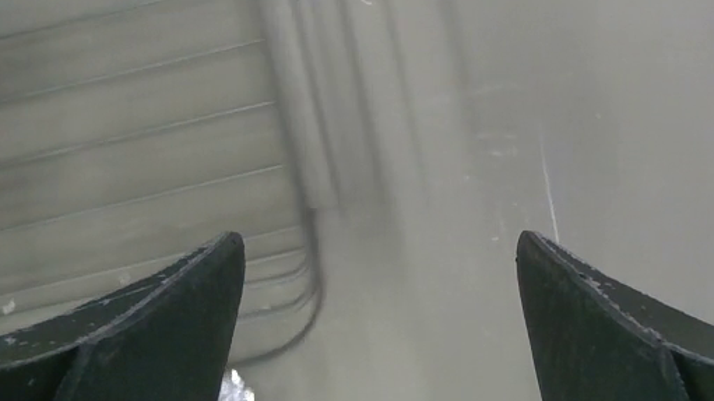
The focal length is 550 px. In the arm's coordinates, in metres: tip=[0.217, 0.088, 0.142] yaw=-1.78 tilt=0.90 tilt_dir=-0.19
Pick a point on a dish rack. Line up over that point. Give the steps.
Dish rack: pixel (119, 136)
Spot straight below the gripper: (389, 215)
Error right in the picture ≈ -0.139 m
Error up in the picture ≈ 0.040 m
Picture right, in the arm's axes = (cos(yaw), sin(yaw)) = (cos(-1.78), sin(-1.78)) = (-0.208, -0.978)
Picture up, in the arm's axes = (-sin(yaw), cos(yaw)) = (0.978, -0.208)
Move = error right × picture right + error up × picture up = -0.139 × (-0.208, -0.978) + 0.040 × (0.978, -0.208) = (0.068, 0.128) m
New position = tip + move = (0.217, 0.088) + (0.068, 0.128) = (0.285, 0.216) m
Distance to move = √(0.068² + 0.128²) = 0.145 m
Lined up to begin with (within 0.02 m)? 0.145 ≥ 0.02, so no
